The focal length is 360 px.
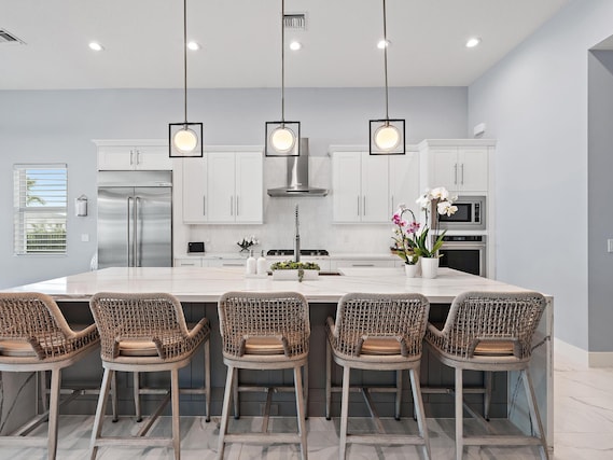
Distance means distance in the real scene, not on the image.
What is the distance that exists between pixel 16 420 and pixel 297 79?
4.46 meters

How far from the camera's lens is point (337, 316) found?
5.72 feet

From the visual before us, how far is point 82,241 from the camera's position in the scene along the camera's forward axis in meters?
5.13

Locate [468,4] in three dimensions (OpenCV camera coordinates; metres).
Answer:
(1.44, -2.01, 3.31)

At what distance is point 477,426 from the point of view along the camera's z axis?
2.26m

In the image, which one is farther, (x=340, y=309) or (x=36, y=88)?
(x=36, y=88)

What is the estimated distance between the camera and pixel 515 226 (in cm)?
418

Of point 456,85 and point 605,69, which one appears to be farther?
point 456,85

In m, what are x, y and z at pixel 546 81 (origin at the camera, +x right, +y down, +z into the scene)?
(2.36, -1.46, 3.68)

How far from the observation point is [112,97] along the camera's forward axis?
5.09m

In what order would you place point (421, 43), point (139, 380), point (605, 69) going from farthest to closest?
point (421, 43)
point (605, 69)
point (139, 380)

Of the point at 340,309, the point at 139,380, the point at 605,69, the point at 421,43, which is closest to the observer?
the point at 340,309

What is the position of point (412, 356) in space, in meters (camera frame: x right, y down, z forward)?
(0.50, 0.61, 1.77)

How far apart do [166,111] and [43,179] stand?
2.05 metres

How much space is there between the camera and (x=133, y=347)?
1.75 m

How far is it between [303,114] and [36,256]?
14.3ft

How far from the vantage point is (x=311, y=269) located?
96.5 inches

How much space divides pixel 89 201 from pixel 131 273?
306 centimetres

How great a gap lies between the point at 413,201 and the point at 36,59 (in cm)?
490

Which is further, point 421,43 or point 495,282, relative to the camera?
point 421,43

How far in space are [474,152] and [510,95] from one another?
718 millimetres

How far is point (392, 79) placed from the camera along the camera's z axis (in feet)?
16.2

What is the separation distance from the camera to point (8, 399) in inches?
78.7
